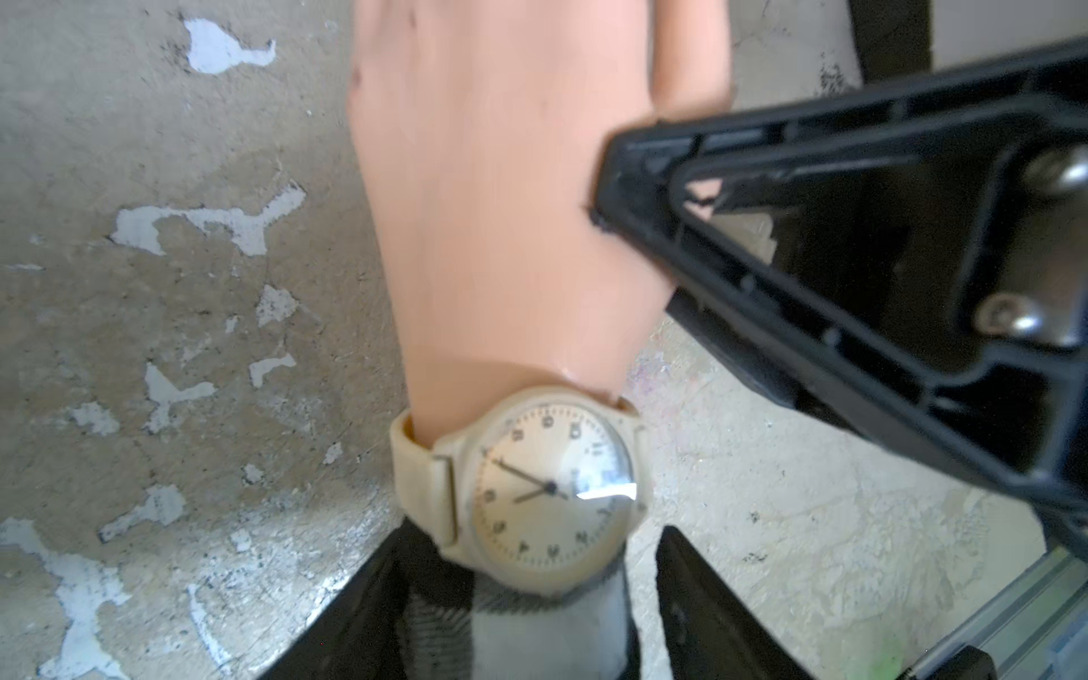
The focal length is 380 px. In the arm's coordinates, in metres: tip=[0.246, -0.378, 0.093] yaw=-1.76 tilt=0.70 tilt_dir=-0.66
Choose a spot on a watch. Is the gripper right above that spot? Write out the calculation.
Watch: pixel (527, 494)
Spot straight below the gripper: (474, 480)
Offset right in the image ≈ -0.013 m, ignoring height (the point only appears right of the landing spot because of the viewpoint)
Offset up in the image ≈ 0.019 m, ignoring height (the point only appears below the landing spot because of the viewpoint)
Image right, in the arm's axes = (cos(yaw), sin(yaw)) = (cos(-1.76), sin(-1.76)) = (-0.188, -0.982)
Image up, in the arm's axes = (-sin(yaw), cos(yaw)) = (0.982, -0.188)
Move = offset right · image right + offset up · image up = -0.013 · (-0.188, -0.982) + 0.019 · (0.982, -0.188) = (0.021, 0.009) m
Goal = tip + move = (0.246, -0.378) + (0.021, 0.009) = (0.267, -0.369) m
Length of the move = √(0.021² + 0.009²) = 0.023 m
Lined up (within 0.02 m)? 0.023 ≥ 0.02, so no
